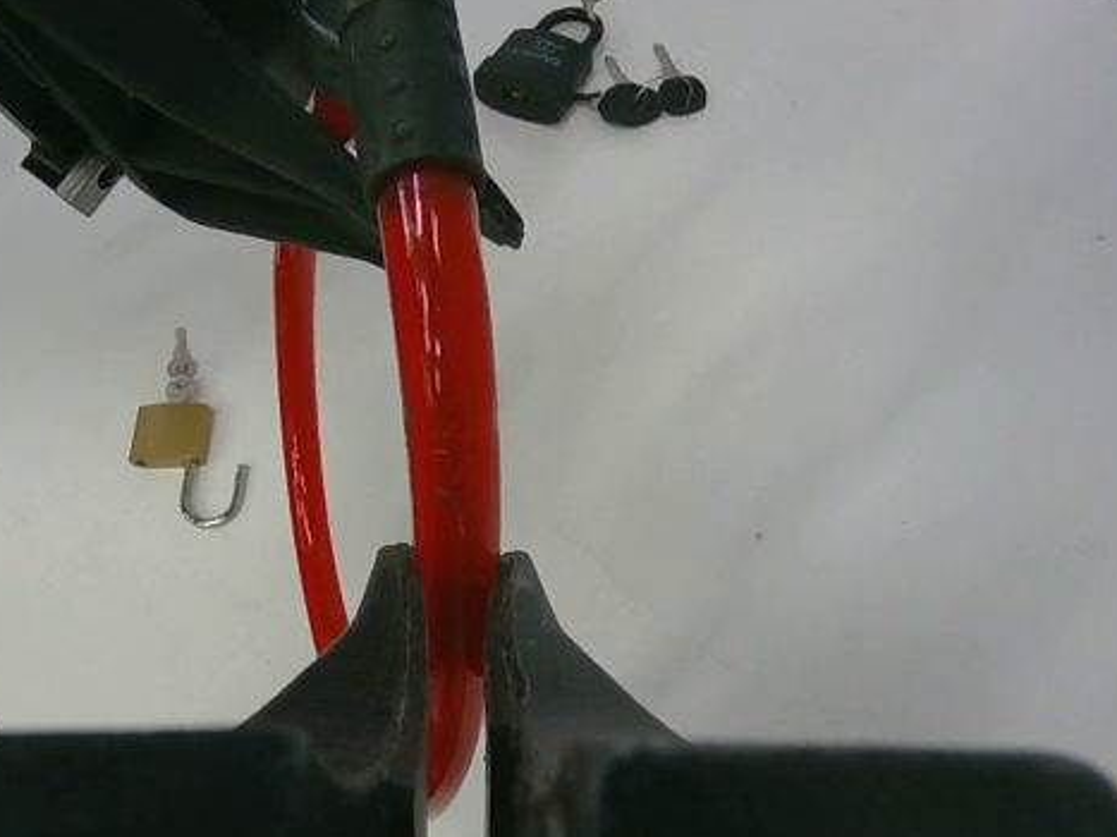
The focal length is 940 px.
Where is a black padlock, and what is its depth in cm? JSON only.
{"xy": [534, 80], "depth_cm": 52.8}
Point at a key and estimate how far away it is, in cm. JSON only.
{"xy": [682, 92], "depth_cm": 53.0}
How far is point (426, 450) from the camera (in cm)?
12.1
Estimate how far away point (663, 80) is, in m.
0.547
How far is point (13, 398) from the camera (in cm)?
50.0
